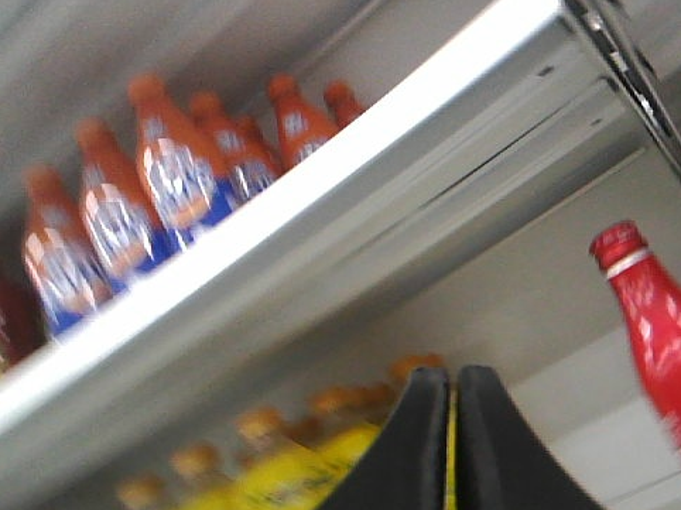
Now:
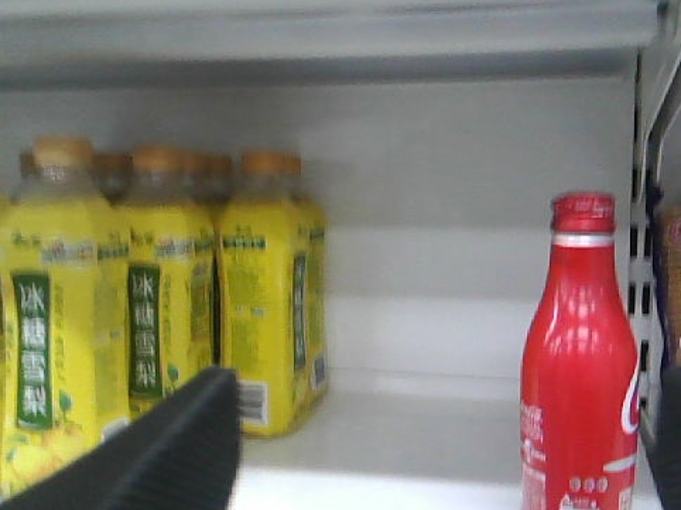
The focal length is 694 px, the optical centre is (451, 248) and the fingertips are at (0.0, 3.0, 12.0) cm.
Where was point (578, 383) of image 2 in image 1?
out of view
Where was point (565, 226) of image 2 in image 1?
[607, 260]
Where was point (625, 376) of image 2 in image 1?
out of view
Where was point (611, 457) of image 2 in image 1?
out of view
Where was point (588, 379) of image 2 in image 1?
out of view
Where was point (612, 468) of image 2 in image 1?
out of view
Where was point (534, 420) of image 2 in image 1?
[675, 423]
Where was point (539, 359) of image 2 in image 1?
[650, 376]
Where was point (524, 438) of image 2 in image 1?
out of view
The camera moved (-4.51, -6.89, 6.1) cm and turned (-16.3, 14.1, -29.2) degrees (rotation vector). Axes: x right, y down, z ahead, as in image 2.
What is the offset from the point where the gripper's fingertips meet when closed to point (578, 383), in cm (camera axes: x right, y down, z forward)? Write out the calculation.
Same point in image 1: out of view, so can't triangulate
Estimated depth ≈ 29.9 cm
Right of the camera = (x - centre x) × depth / focal length = (578 - 451) × 29.9 / 694 = 5.5 cm
Down from the camera = (y - centre y) × depth / focal length = (383 - 248) × 29.9 / 694 = 5.8 cm
Offset = (right, down, depth) - fingertips = (5.5, 5.8, 29.9) - (0.0, 3.0, 12.0) = (5.5, 2.8, 17.9) cm
If I closed now, would that point be between the fingertips? no
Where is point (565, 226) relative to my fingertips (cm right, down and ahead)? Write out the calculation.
Same point in image 1: (607, 260)
Lens distortion: small
Corrected for the turn = (607, 260) rotated by (16.3, -14.1, 29.2) degrees = (466, 101)
Shift in y = 101 - 226 = -125 px
Pixels from centre = 101 - 248 = -147 px
Depth = (focal length × move down - pixels from centre × move ahead) / shift = (694 × (-6.89) - (-147) × 6.1) / (-125) = (-4781.66 - (-896.7)) / (-125) = -3884.96 / (-125) = 31.1 cm
Right of the camera = (x - centre x) × depth / focal length = (565 - 451) × 31.1 / 694 = 5.1 cm
Down from the camera = (y - centre y) × depth / focal length = (226 - 248) × 31.1 / 694 = -1.0 cm
Offset = (right, down, depth) - fingertips = (5.1, -1.0, 31.1) - (0.0, 3.0, 12.0) = (5.1, -4.0, 19.1) cm
If I closed now, would that point be between the fingertips? no
